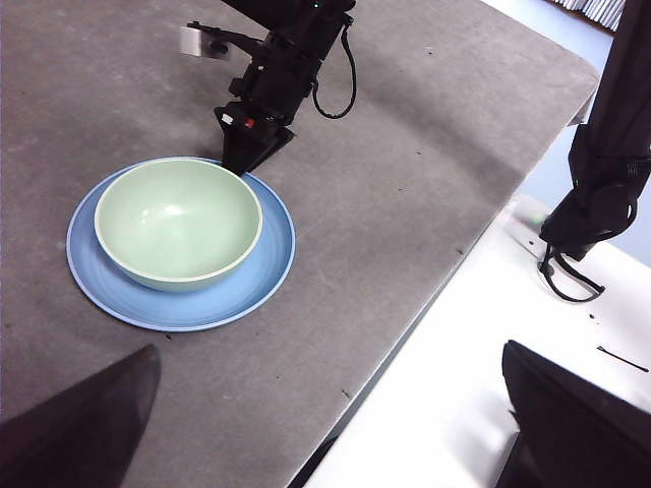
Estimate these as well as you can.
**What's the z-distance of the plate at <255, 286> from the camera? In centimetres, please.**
About 43.6 cm

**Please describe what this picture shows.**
A black robotic gripper is positioned at a pale green bowl resting on a blue plate on a grey surface, with a white surface and other black equipment nearby.

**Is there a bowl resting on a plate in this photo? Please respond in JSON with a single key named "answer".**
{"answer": "yes"}

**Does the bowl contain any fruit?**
No, it is empty.

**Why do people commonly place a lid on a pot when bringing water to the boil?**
A lid traps heat, so the water boils sooner.

